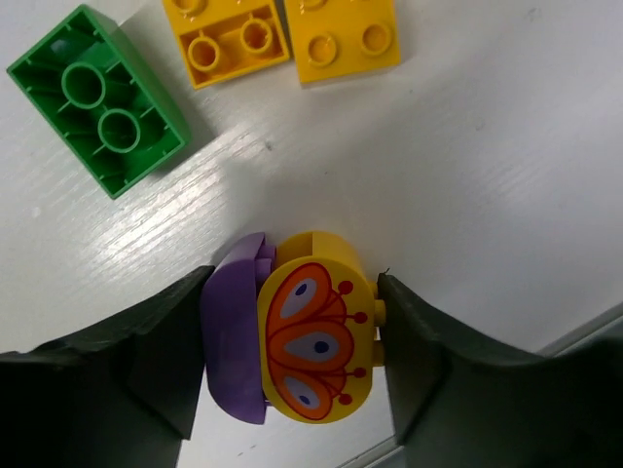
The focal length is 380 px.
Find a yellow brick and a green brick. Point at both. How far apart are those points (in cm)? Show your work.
Yellow brick: at (230, 39), depth ~ 12.0 cm
Green brick: at (85, 77), depth ~ 11.8 cm
Offset in the image plane ~ 4.7 cm
Depth offset = 12.0 - 11.8 = 0.2 cm
Straight-line distance = sqrt(offset in the image plane**2 + depth offset**2) = sqrt(4.7**2 + 0.2**2) = 4.7 cm
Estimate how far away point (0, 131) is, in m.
0.139
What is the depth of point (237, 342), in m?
0.114
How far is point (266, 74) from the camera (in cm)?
13.4
